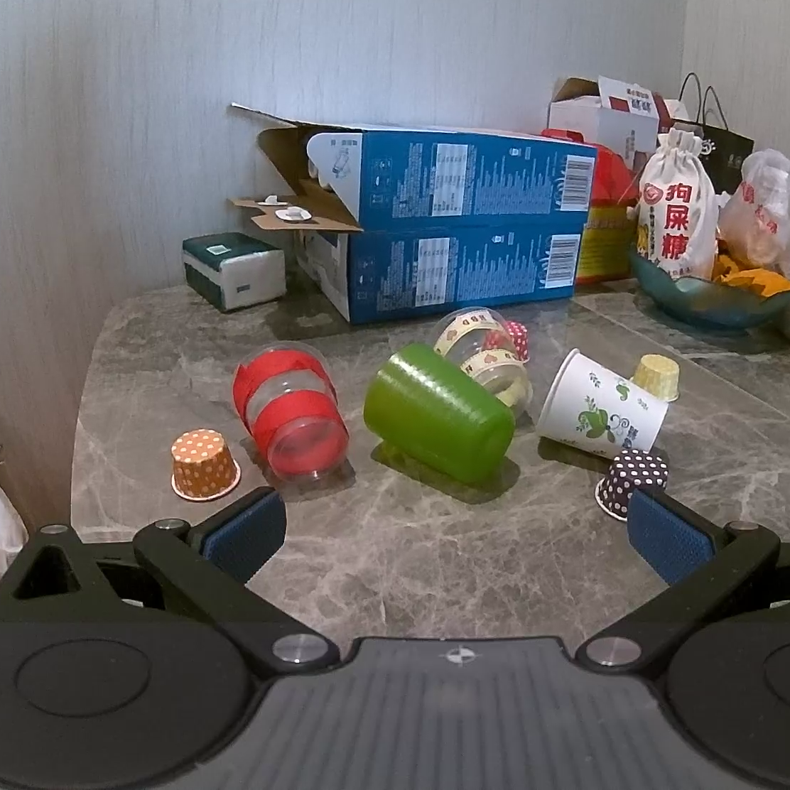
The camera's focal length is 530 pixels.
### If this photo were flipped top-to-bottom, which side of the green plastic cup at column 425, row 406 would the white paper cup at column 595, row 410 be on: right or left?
right

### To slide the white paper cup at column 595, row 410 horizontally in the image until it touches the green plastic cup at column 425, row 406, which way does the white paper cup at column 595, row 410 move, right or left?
left

